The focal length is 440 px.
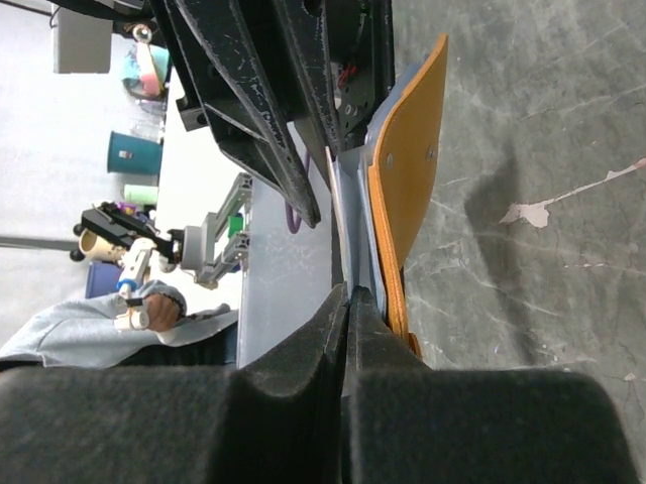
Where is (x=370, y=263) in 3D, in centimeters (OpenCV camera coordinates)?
(1.5, 0.7, 13.7)

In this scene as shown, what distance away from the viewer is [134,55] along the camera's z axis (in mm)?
2976

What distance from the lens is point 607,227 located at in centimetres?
17.8

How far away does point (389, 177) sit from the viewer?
156 millimetres

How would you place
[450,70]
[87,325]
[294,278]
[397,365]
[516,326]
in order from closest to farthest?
[397,365]
[516,326]
[450,70]
[294,278]
[87,325]

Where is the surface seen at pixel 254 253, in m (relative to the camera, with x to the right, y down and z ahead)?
(-0.116, 0.020, 0.781)

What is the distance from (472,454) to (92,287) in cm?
273.8

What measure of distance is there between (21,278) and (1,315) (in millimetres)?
208

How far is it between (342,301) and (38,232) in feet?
9.666

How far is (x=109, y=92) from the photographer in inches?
111.47

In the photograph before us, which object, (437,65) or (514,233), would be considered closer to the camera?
(437,65)

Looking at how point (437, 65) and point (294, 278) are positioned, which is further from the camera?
point (294, 278)

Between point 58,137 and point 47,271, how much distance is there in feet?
2.551

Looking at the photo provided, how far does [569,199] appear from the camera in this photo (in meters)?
0.197

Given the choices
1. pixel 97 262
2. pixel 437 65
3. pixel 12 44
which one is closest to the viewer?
pixel 437 65

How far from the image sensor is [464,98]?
280mm

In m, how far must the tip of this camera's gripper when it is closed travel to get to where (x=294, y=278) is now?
0.417

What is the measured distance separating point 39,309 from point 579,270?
2.926m

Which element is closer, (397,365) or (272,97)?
(397,365)

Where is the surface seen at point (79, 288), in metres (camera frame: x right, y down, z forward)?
(-1.375, 0.266, 2.631)

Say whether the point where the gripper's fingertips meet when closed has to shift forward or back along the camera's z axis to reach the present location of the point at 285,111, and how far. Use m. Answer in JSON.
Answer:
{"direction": "forward", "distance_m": 0.041}

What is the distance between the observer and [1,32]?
2680 millimetres

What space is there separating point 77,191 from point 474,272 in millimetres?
2872

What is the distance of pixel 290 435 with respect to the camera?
5.0 centimetres

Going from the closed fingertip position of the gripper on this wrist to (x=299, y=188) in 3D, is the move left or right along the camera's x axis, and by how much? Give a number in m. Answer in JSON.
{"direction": "left", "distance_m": 0.019}

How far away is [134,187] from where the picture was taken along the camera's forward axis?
2636 millimetres

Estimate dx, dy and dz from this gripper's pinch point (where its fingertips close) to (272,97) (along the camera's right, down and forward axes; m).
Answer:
(-0.029, -0.072, 0.018)
